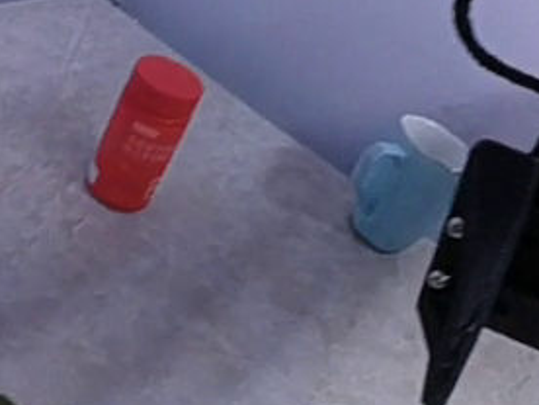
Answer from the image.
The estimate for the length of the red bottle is 116 mm.
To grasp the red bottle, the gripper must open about 51 mm.
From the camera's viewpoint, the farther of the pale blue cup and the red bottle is the pale blue cup.
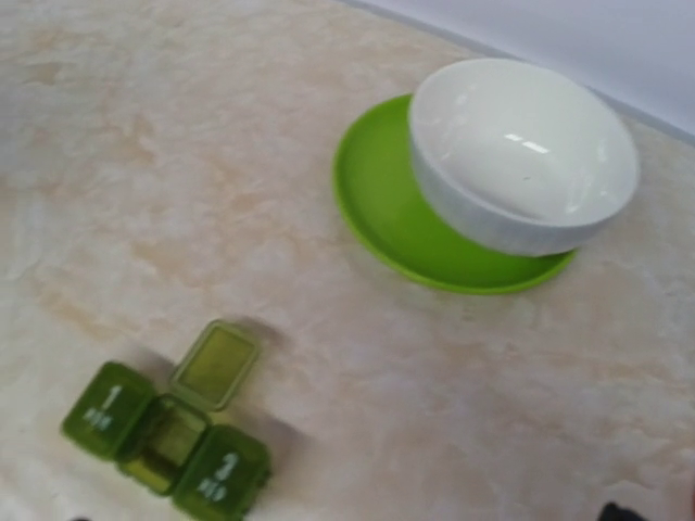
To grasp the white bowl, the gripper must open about 114 mm.
